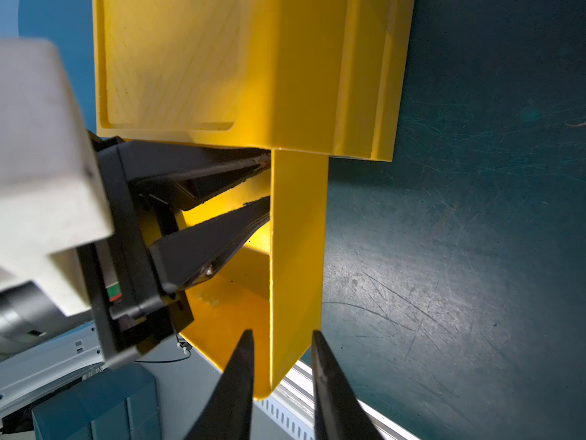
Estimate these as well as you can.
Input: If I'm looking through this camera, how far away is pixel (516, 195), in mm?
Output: 230 mm.
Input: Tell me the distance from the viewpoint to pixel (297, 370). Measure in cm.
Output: 39.3 cm.
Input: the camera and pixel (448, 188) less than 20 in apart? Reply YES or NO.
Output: YES.
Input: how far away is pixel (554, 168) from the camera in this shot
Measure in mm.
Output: 216 mm.
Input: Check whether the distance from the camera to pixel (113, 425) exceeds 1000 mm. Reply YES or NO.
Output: NO.
